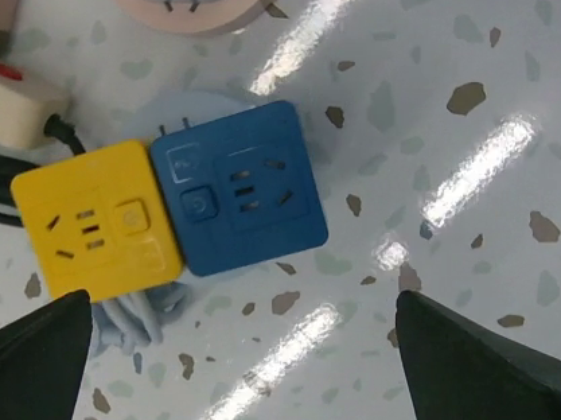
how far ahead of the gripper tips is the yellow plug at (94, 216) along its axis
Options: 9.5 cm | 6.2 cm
6.2 cm
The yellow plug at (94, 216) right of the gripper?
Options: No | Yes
No
